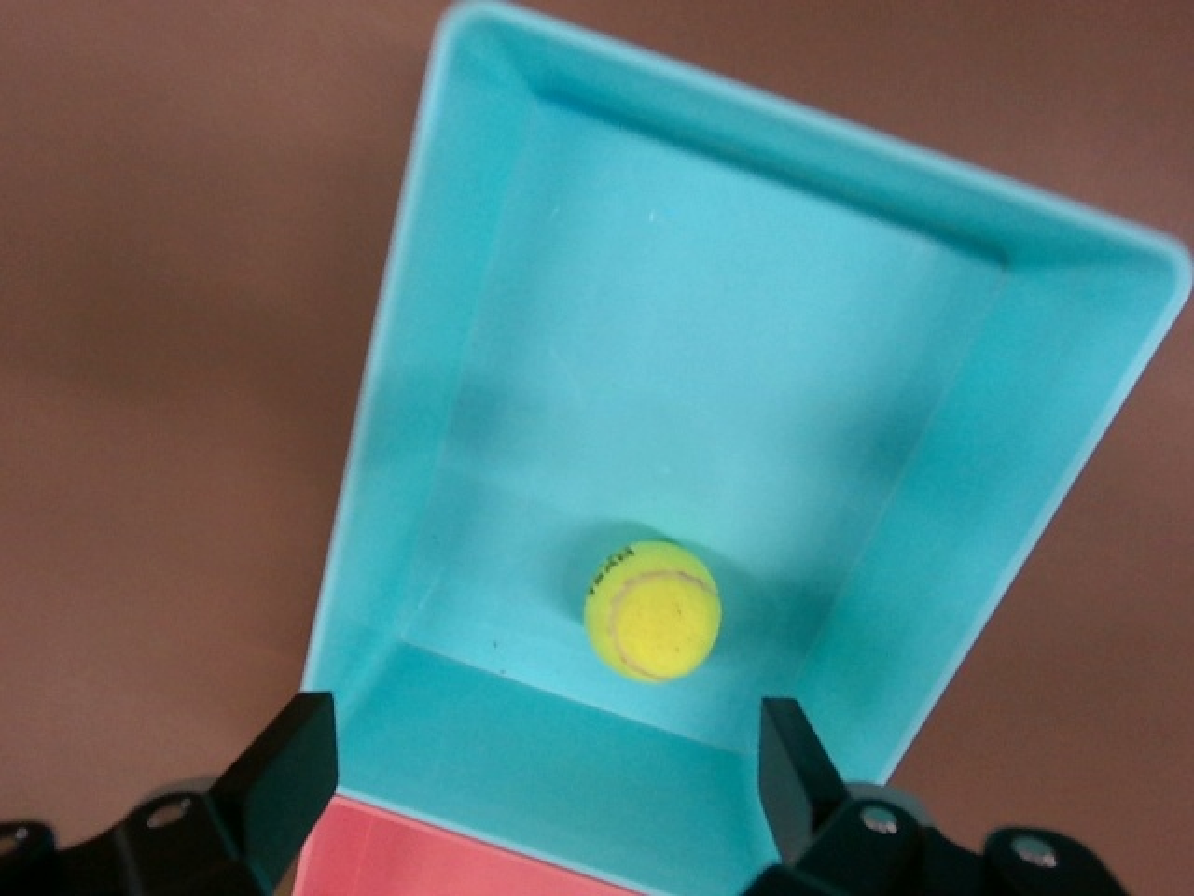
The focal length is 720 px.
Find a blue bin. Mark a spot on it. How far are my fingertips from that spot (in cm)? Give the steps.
Where the fingertips would meet: at (554, 713), depth: about 16.4 cm
Blue bin: at (402, 374), depth: about 28.0 cm
Forward = object depth - fingertip depth = 28.0 - 16.4 = 11.6 cm
Right of the fingertips: about -6.7 cm
Down from the fingertips: about -8.9 cm
Distance = sqrt(forward^2 + right^2 + down^2) = sqrt(11.6^2 + (-6.7)^2 + (-8.9)^2) = 16.1 cm
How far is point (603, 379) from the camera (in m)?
0.338
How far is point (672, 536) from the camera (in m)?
0.363
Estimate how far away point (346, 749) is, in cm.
32.8
